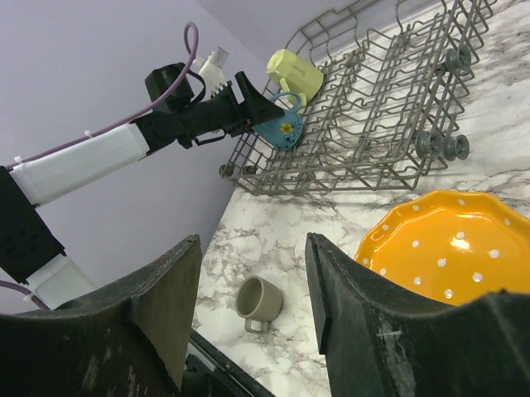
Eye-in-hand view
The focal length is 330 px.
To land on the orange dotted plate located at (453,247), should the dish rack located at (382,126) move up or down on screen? Down.
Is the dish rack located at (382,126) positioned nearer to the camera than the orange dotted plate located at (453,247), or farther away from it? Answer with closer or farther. Farther.
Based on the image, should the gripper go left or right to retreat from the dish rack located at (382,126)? Left.
